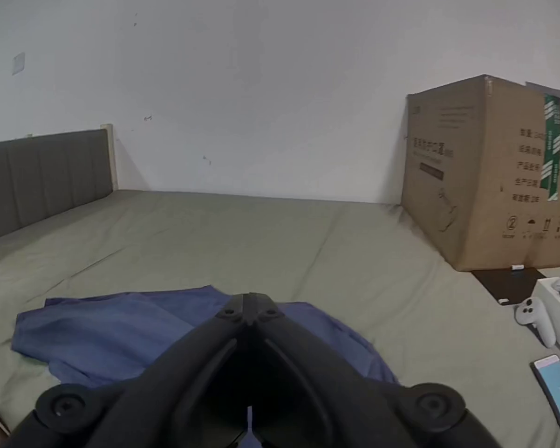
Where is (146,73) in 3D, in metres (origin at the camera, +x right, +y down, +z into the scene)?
(-0.688, -0.771, 1.096)

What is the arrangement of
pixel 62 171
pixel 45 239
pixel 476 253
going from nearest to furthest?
pixel 476 253, pixel 45 239, pixel 62 171

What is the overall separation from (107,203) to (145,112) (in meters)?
0.519

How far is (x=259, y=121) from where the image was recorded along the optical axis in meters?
1.136

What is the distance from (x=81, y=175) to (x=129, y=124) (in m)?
0.394

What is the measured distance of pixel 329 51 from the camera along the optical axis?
98.3cm

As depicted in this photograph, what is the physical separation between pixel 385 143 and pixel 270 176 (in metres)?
0.557

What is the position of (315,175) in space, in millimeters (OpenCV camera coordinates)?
(166, -217, 1196)

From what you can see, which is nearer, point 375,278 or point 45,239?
point 375,278

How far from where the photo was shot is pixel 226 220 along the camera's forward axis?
0.929 m

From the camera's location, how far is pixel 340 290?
55.7 cm

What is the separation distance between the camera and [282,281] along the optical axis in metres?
0.587

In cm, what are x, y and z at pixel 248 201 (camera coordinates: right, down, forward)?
(-13.8, -9.8, 115.4)

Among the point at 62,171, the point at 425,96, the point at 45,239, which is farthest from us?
the point at 62,171

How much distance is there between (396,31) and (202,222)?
45.92 inches

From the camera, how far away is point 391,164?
3.718 ft

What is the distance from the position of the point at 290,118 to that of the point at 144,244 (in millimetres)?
810

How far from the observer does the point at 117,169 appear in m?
1.306

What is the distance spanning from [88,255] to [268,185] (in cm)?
83.9

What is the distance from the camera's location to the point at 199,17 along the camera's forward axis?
38.17 inches

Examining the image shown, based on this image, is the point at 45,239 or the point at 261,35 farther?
the point at 261,35

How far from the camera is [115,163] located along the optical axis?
129.2 centimetres

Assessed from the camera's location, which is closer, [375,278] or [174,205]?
[375,278]
